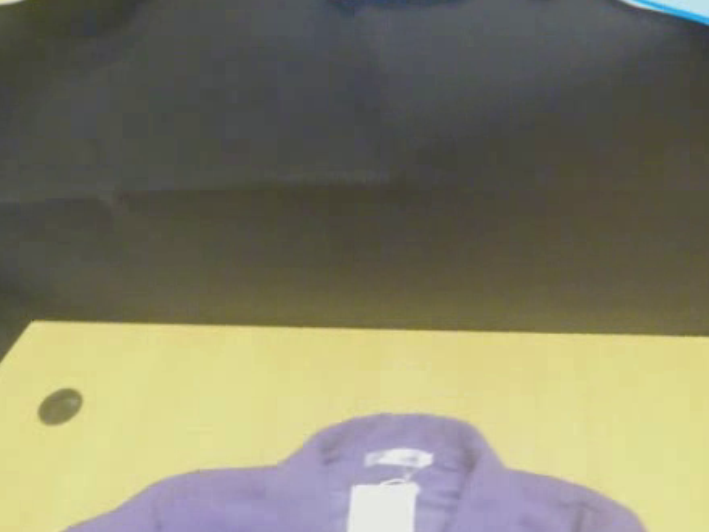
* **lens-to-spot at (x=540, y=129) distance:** 422mm
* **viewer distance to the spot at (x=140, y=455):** 433mm
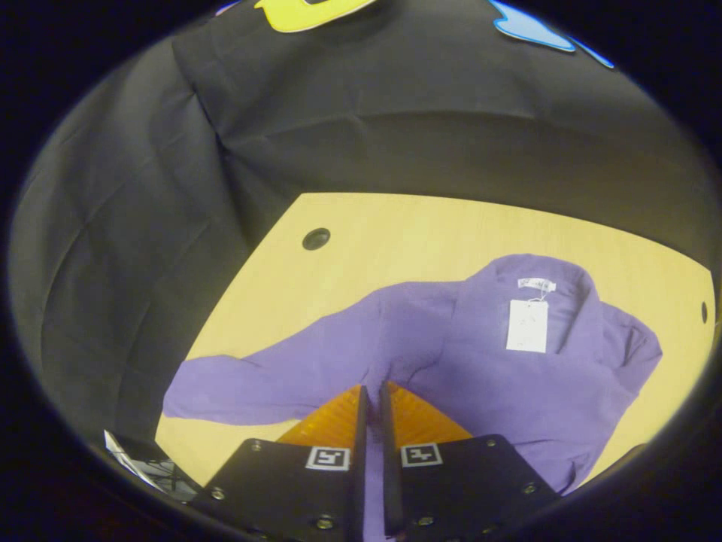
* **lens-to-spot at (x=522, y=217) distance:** 355mm
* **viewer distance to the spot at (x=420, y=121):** 321mm
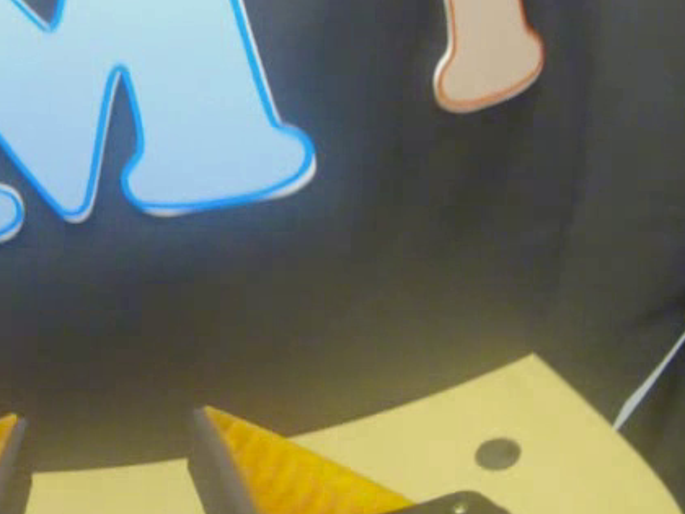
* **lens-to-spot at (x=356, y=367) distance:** 613mm
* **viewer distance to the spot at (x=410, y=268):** 569mm
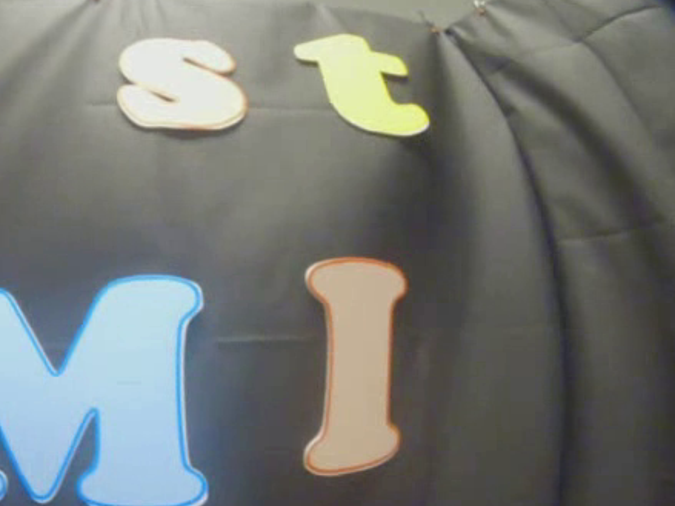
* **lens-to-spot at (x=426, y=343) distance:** 787mm
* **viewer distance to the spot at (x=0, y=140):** 621mm
